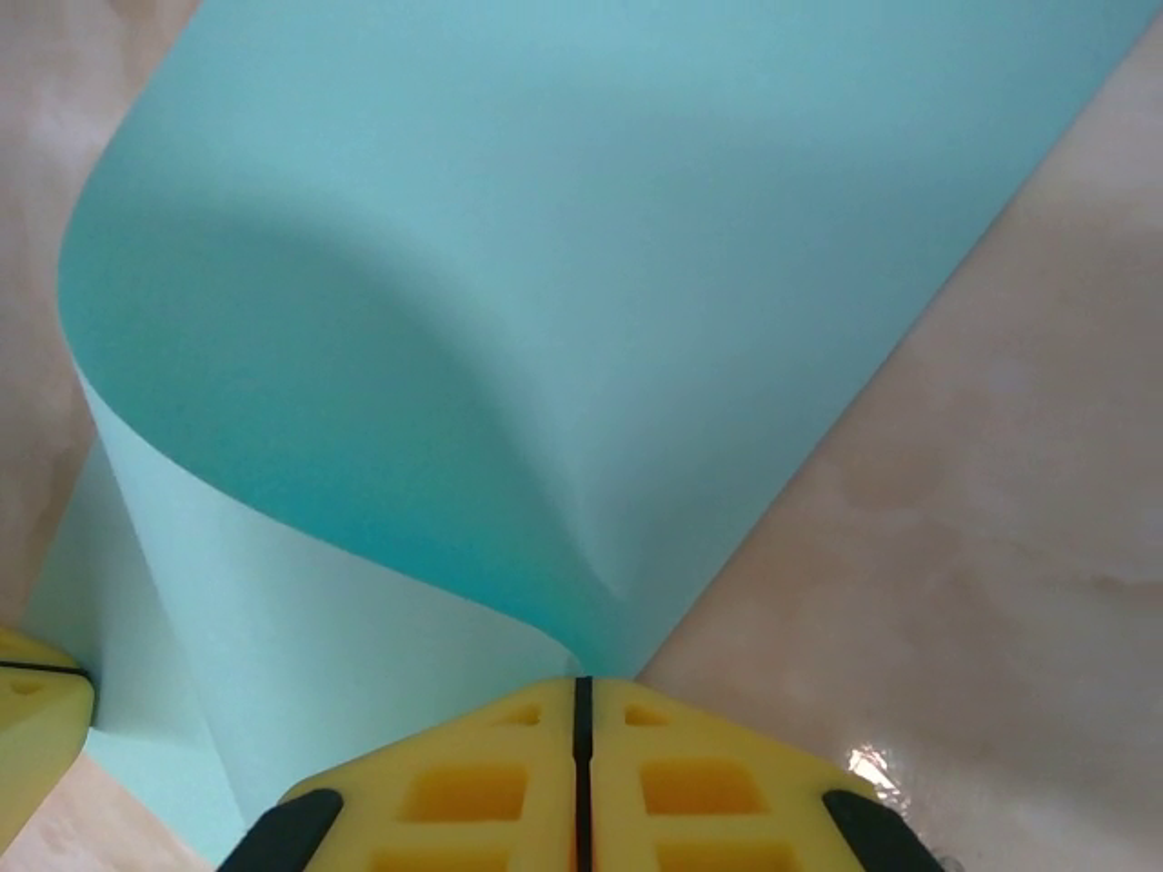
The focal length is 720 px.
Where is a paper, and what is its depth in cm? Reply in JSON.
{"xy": [478, 300], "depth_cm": 9.7}
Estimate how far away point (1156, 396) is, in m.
0.079
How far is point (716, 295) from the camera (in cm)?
9.0
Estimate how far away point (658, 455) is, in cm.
9.5
